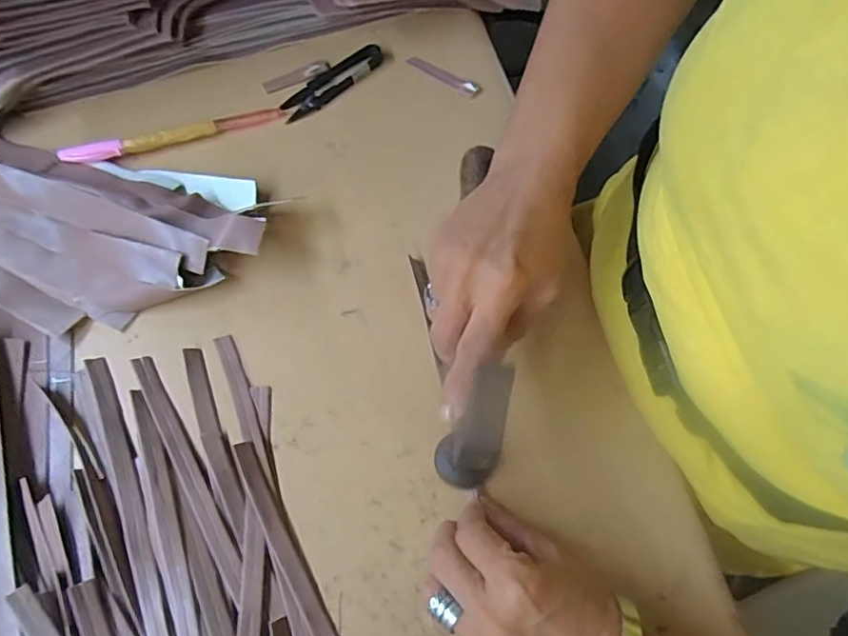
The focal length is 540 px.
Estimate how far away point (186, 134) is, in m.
0.40
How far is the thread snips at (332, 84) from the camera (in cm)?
43.7
